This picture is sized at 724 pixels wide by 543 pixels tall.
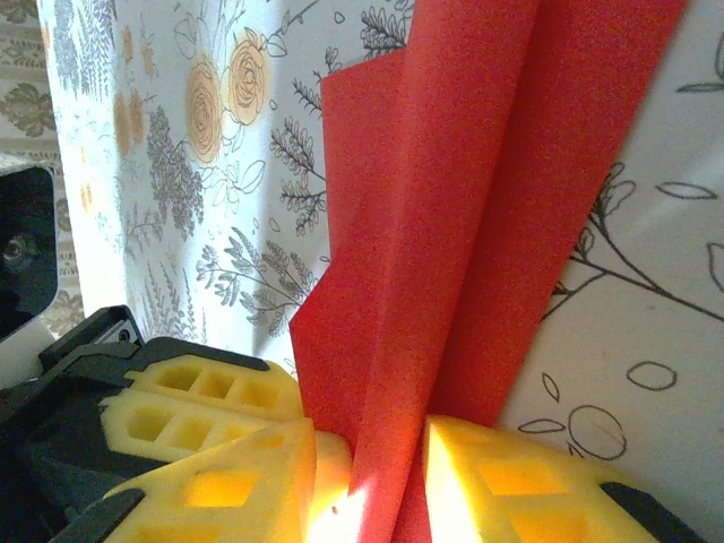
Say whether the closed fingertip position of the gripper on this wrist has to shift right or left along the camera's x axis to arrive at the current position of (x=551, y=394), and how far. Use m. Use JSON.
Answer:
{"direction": "right", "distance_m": 0.031}

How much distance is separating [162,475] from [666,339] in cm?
7.7

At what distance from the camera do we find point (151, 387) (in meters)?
0.12

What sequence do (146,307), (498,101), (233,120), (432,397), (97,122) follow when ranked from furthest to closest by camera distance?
(97,122)
(146,307)
(233,120)
(432,397)
(498,101)

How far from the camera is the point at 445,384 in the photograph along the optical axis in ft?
0.29

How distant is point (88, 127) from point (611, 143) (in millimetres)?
427

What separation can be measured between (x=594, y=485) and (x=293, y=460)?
4.6cm

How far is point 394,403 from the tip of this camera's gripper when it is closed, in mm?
9

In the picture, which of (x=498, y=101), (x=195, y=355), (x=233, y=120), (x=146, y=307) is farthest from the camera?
(x=146, y=307)

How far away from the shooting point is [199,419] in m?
0.11

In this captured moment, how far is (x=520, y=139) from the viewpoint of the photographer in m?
0.07

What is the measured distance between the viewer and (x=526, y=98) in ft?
0.22

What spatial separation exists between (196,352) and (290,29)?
0.10 metres

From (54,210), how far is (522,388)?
4.85 inches

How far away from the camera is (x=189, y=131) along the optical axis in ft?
0.63

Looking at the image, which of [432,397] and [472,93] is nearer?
[472,93]

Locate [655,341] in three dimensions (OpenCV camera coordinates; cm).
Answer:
(4.1, 1.0, 6.2)

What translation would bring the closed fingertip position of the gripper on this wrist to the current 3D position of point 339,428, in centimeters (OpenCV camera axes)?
(-0.8, 0.5, 2.1)

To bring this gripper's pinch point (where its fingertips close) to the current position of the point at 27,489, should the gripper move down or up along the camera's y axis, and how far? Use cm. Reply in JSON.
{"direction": "down", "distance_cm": 1.7}

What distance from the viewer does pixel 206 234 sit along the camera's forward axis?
0.19 meters

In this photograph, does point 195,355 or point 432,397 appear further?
point 195,355

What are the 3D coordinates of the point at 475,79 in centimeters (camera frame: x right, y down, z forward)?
(1.7, -3.0, 6.9)

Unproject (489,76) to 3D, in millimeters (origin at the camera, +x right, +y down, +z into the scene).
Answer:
(19, -30, 68)

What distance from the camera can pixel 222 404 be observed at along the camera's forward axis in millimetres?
120

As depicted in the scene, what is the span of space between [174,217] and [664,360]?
0.720 ft

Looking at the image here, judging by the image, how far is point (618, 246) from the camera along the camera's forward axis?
0.06m

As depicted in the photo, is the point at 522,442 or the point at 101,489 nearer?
the point at 522,442
